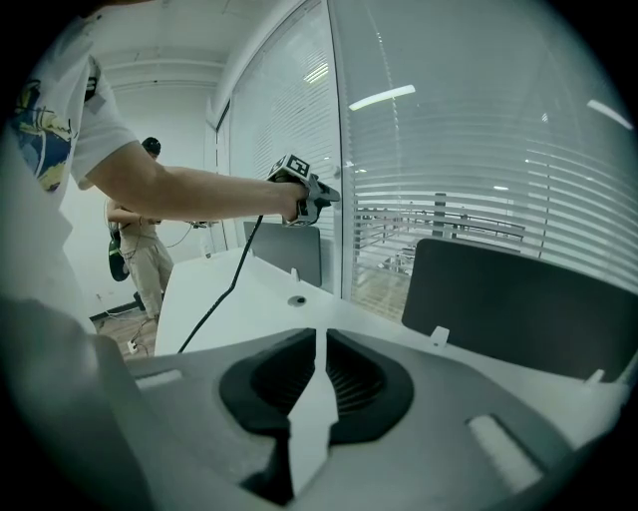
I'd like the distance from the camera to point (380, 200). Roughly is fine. 34 cm.
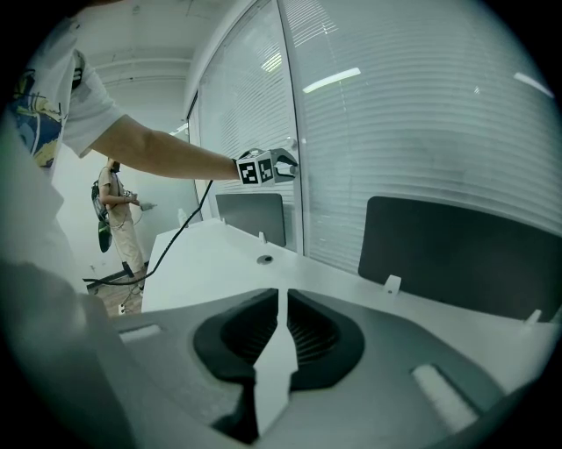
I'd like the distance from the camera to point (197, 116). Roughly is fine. 102 cm.
